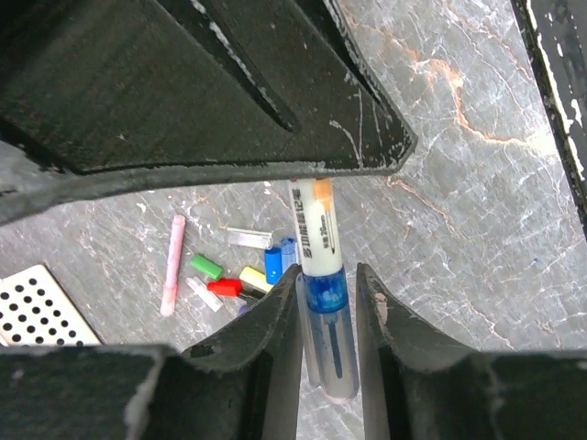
How much lateral travel brings the tool tip in line with the blue cap at [273, 268]? Answer: 5.1 cm to the left
How far in front of the end effector tip, along its axis, is the pink pen at [179, 222]? Answer: approximately 15.8 cm
how much to nudge the hand left or right for the pink pen at [179, 222] Answer: 14.5 cm to the left
if the hand moves 6 cm straight ahead, does it still fall short of the blue cap at [273, 268] Answer: yes
